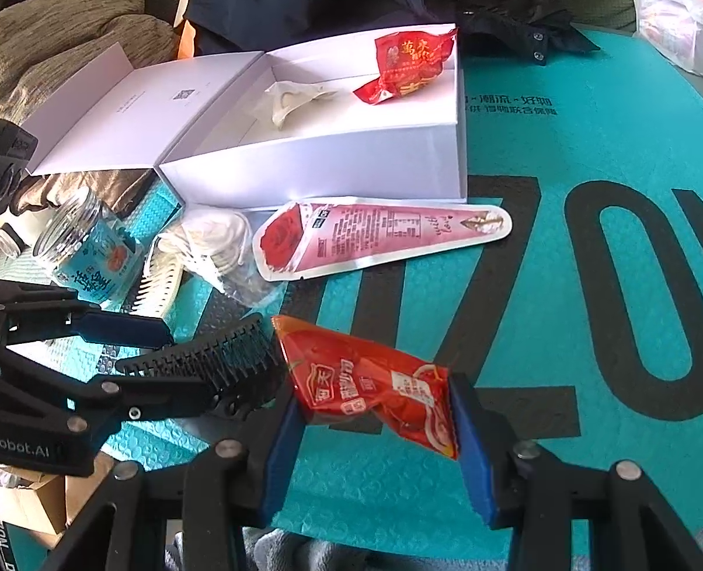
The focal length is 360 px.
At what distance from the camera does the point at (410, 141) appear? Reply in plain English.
The point at (410, 141) lies at roughly 176 millimeters from the camera.
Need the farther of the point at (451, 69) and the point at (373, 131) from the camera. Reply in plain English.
Ranking the point at (451, 69) and the point at (373, 131) by depth, the farther comes out as the point at (451, 69).
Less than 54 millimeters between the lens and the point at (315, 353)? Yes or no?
No.
